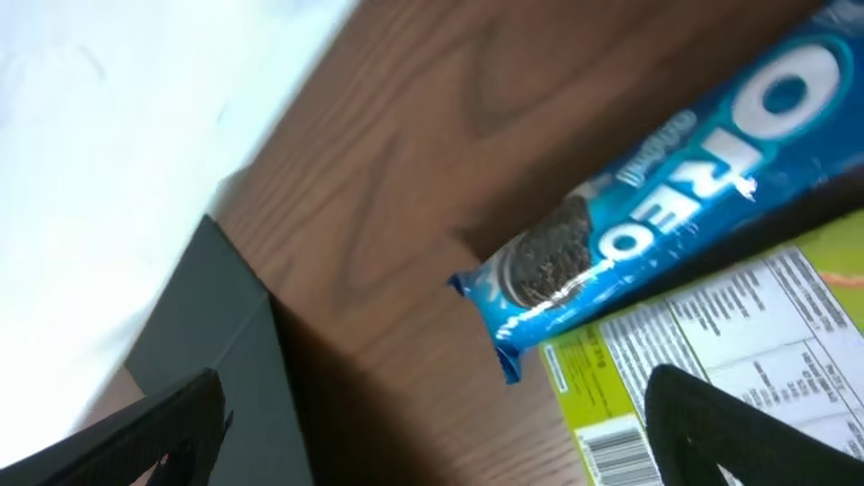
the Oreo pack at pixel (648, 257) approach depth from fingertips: 6.7 cm
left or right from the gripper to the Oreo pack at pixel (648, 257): Right
